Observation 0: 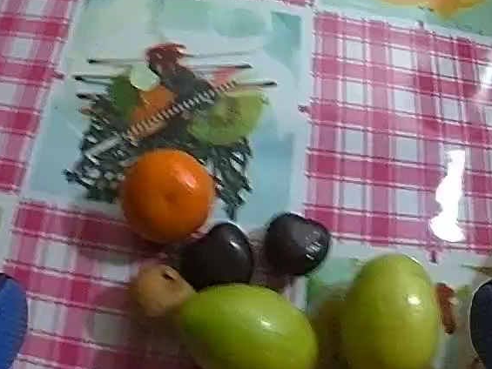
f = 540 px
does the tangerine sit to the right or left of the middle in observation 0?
Left.
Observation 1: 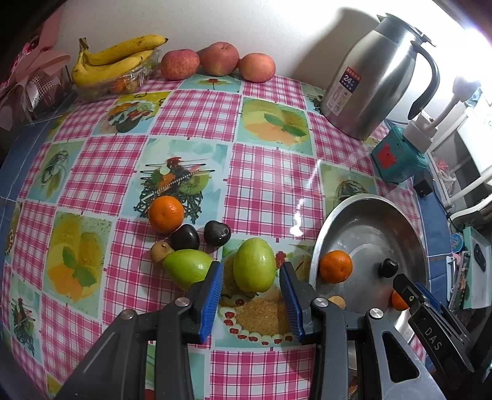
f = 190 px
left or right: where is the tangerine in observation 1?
Right.
